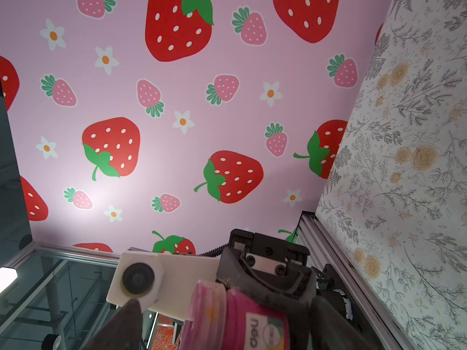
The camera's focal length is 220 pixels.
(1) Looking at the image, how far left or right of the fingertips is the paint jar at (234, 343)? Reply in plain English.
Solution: The left/right gap between the gripper fingers and the paint jar at (234, 343) measures 0.3 centimetres to the right.
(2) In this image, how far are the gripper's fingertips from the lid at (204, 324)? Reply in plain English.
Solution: From the fingertips, the distance to the lid at (204, 324) comes to 2.0 centimetres.
